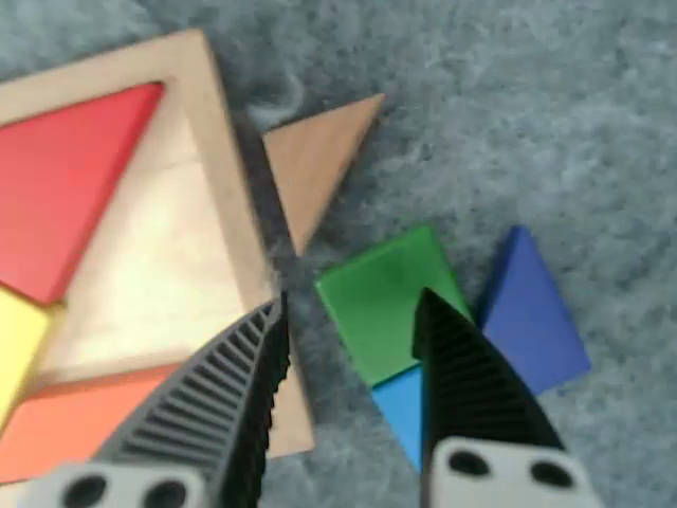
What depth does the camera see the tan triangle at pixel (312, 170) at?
Close to 12.9 cm.
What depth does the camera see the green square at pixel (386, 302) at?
Close to 13.3 cm.
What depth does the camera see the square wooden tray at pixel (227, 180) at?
Close to 13.1 cm.
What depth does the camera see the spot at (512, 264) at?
Close to 13.4 cm.
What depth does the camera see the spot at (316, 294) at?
Close to 14.4 cm.
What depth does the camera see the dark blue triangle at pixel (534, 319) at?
Close to 13.6 cm.
